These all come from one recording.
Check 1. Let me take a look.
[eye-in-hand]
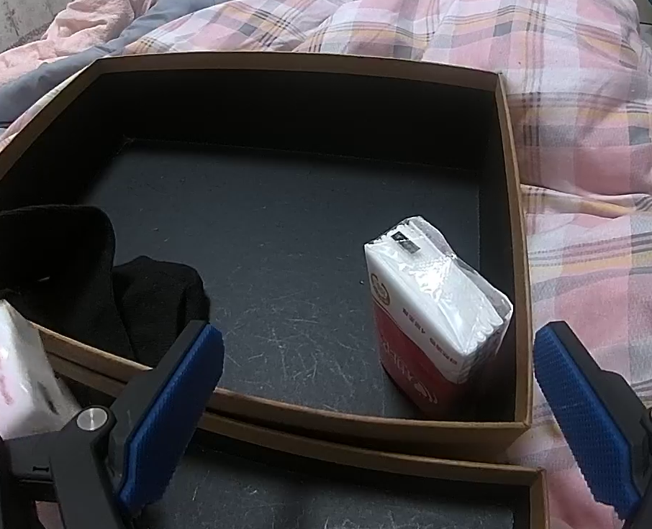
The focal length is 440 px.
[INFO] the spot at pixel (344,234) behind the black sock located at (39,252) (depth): 65 mm
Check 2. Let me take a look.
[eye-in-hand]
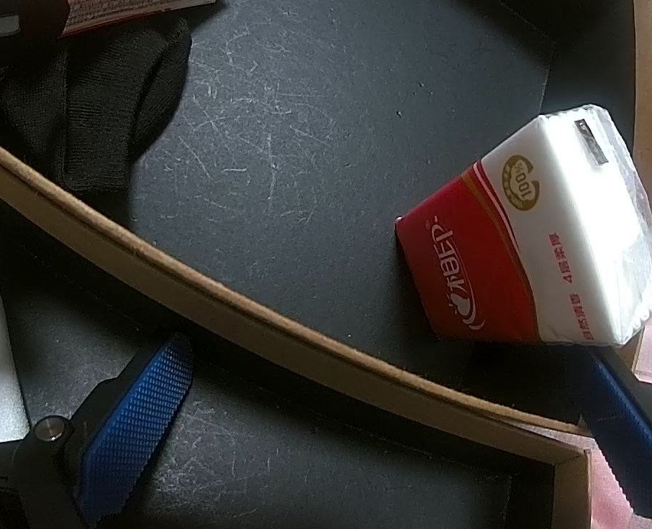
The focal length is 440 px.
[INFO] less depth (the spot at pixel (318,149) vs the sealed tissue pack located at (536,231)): The sealed tissue pack located at (536,231)
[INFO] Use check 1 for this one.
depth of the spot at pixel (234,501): 177 mm
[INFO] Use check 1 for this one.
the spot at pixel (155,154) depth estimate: 339 mm
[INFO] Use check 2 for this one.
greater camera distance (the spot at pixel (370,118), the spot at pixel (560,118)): The spot at pixel (370,118)
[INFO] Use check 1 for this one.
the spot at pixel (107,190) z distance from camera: 324 mm
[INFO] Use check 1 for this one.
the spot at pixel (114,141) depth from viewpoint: 345 mm
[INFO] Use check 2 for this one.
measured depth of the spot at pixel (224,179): 155 mm
